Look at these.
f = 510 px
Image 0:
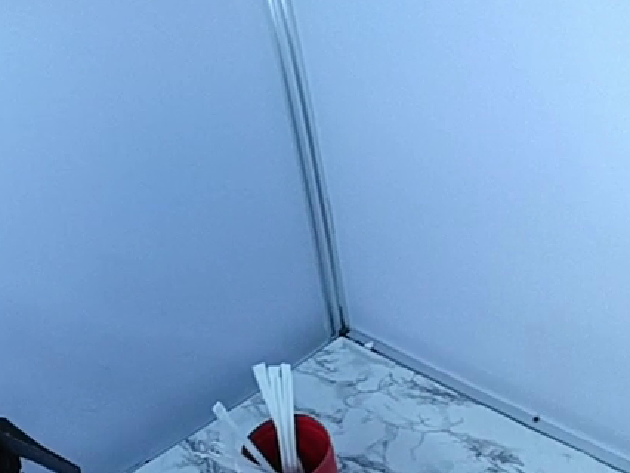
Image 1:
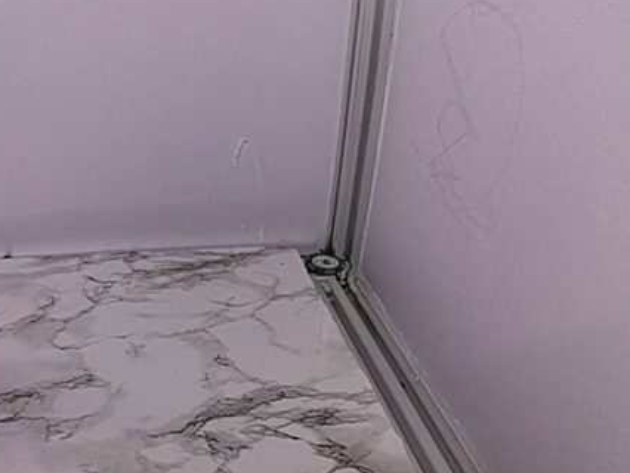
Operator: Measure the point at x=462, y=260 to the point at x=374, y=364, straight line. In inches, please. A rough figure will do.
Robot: 4
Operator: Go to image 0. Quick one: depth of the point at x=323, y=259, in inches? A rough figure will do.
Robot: 37
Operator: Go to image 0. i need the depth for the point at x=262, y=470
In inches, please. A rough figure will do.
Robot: 20
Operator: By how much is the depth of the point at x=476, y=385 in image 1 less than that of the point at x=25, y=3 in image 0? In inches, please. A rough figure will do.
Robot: 8
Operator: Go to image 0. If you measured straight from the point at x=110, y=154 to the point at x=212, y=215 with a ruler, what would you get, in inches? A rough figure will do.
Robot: 8
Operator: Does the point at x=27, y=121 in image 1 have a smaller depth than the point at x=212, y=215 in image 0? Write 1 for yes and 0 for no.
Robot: 1
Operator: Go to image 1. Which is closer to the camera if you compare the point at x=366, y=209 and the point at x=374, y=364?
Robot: point at x=374, y=364
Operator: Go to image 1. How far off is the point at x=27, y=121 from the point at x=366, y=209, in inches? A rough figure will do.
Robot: 13
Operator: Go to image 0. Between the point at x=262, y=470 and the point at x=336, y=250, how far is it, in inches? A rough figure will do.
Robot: 20
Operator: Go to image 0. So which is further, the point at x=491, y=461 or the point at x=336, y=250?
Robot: point at x=336, y=250
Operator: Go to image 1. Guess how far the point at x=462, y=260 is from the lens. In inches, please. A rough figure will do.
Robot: 14
